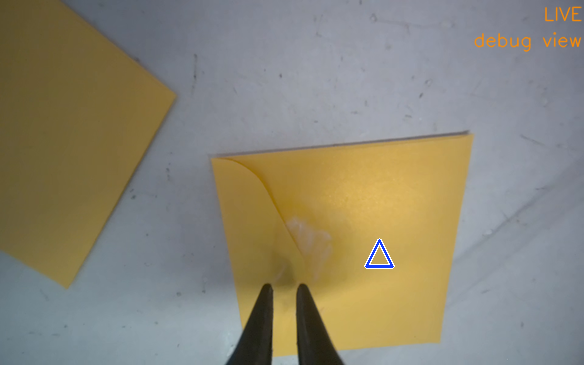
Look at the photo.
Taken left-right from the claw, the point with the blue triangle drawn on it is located 5 cm to the right.
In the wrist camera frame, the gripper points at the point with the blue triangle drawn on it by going up.
